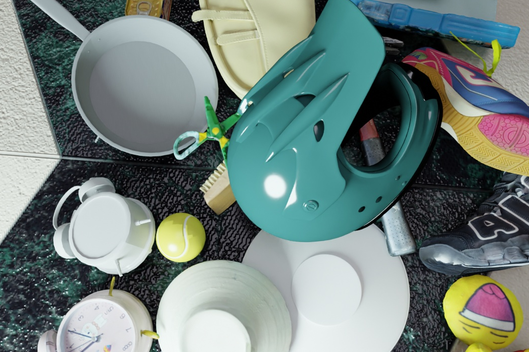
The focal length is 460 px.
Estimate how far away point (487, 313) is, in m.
0.572
